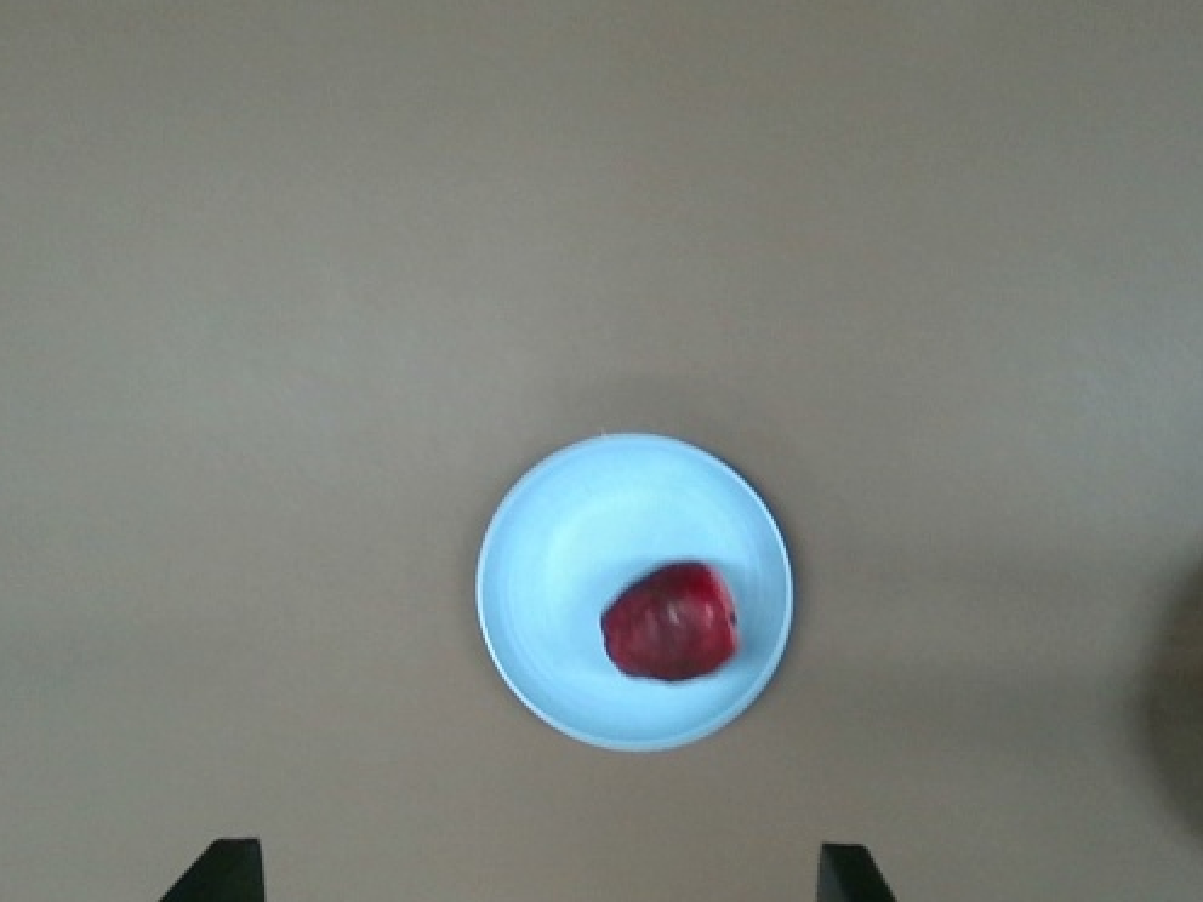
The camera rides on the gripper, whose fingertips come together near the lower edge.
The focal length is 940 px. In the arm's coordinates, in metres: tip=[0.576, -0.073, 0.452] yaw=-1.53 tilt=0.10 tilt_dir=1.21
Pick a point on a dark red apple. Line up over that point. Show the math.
Dark red apple: at (670, 629)
Spot straight below the gripper: (647, 615)
Error right in the picture: about 0.014 m
Error up in the picture: about -0.008 m
Picture right, in the arm's axes = (cos(yaw), sin(yaw)) = (cos(-1.53), sin(-1.53)) = (0.041, -0.999)
Picture up, in the arm's axes = (-sin(yaw), cos(yaw)) = (0.999, 0.041)
Move = error right * picture right + error up * picture up = 0.014 * (0.041, -0.999) + (-0.008) * (0.999, 0.041) = (-0.007, -0.014) m
Goal = tip + move = (0.576, -0.073) + (-0.007, -0.014) = (0.569, -0.087) m
Distance to move = sqrt((-0.007)^2 + (-0.014)^2) = 0.016 m
Lined up already (within 0.02 m)? 0.016 < 0.02, so yes
